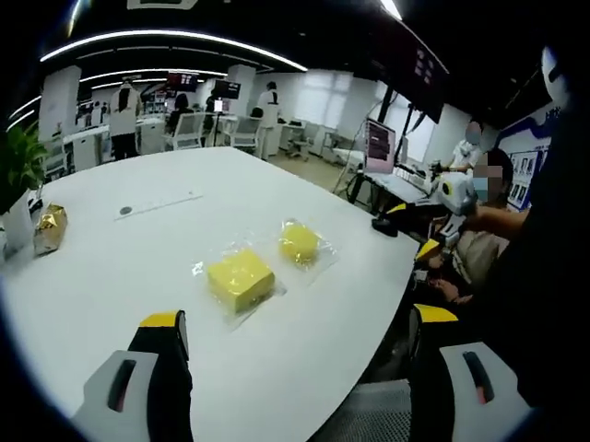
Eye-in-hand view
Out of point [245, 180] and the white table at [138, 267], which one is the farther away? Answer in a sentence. I'd go with point [245, 180].
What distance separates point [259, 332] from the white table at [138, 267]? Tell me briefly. Estimated: 24.7 cm.
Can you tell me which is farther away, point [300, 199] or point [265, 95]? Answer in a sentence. Point [265, 95] is further.
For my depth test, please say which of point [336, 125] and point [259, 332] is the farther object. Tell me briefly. point [336, 125]
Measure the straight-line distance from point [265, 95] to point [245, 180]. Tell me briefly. Roughly 306.6 cm in a straight line.
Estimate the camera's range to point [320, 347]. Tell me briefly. Depth: 24.1 cm.
